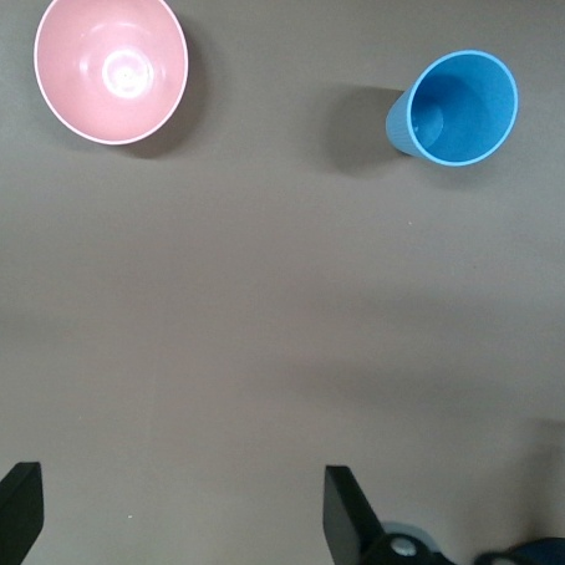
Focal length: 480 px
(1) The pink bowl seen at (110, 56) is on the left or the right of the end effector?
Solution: Left.
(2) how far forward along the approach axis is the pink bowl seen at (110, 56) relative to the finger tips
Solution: 32.2 cm.
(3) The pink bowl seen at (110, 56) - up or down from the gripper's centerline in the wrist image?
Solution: Up.
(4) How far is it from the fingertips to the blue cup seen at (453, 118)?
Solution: 42.2 cm.
